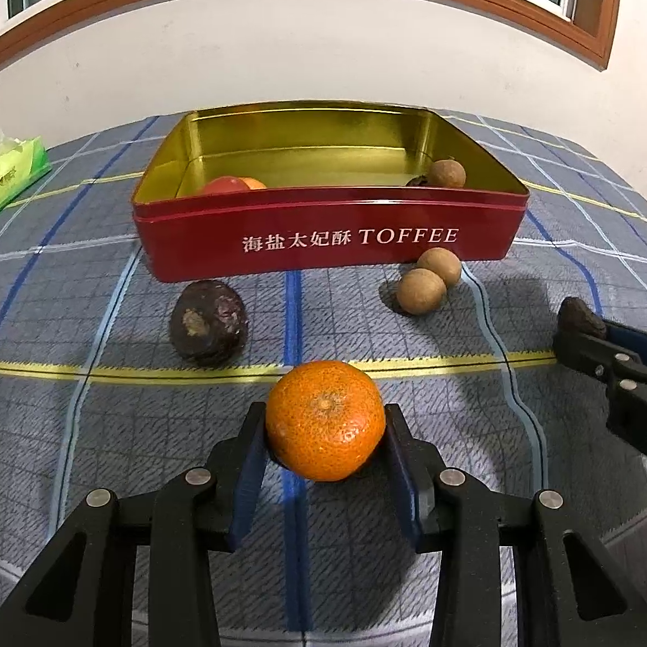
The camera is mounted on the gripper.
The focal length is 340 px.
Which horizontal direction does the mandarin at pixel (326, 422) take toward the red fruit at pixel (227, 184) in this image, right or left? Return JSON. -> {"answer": "left"}
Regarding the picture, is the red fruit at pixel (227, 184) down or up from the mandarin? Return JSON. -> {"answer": "up"}
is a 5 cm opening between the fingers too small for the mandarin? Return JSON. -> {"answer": false}
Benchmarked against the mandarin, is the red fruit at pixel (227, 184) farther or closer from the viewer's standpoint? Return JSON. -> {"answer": "farther"}
